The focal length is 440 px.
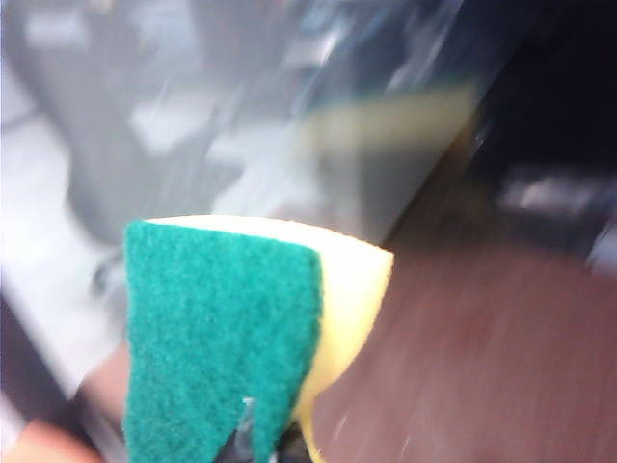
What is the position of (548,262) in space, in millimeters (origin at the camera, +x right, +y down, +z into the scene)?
(345, 48, 650)

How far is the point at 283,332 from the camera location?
0.082 metres

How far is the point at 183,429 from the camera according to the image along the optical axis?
9.7 centimetres

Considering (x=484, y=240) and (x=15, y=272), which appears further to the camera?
(x=484, y=240)

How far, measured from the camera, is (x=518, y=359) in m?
0.523

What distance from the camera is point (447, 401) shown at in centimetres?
48.7

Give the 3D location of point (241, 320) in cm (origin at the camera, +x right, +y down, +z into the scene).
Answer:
(-1.5, 1.8, 8.8)

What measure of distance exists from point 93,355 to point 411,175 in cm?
62.6

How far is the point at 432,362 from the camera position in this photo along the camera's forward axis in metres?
0.532

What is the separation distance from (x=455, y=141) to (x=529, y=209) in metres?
0.264

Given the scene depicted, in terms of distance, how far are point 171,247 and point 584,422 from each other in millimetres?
509

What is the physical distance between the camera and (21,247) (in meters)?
0.507

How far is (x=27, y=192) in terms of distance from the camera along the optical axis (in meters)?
0.490

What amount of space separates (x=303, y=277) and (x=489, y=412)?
0.473m

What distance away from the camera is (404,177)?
2.833 feet

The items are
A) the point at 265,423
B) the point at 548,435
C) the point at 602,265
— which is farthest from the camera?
the point at 602,265

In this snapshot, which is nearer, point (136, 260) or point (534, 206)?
point (136, 260)

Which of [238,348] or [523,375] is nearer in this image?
[238,348]

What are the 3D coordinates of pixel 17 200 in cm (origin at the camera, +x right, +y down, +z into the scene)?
(-32.7, -3.3, 48.6)

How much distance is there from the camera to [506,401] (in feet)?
1.575

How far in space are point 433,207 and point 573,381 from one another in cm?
37.7

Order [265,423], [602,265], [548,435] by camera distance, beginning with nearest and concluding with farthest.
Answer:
1. [265,423]
2. [548,435]
3. [602,265]

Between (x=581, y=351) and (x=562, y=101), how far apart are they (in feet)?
1.836
